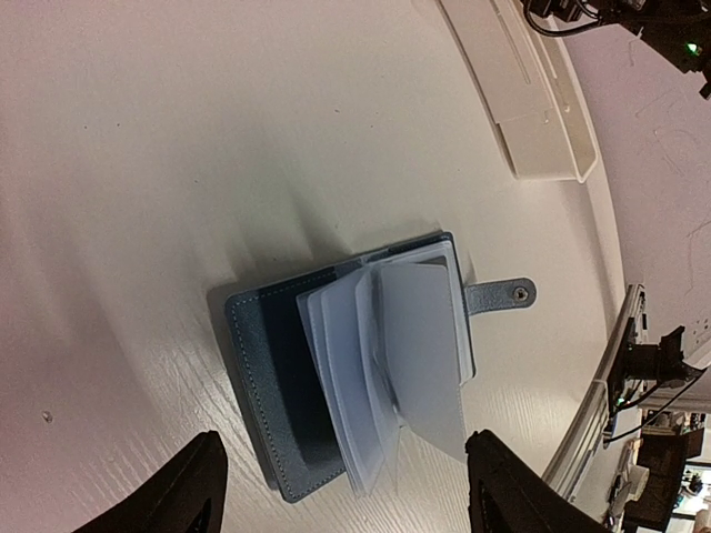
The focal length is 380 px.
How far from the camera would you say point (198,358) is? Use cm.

approximately 15 cm

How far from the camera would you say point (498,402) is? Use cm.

approximately 28 cm

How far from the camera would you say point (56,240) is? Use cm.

approximately 11 cm

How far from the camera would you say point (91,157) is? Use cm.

approximately 12 cm

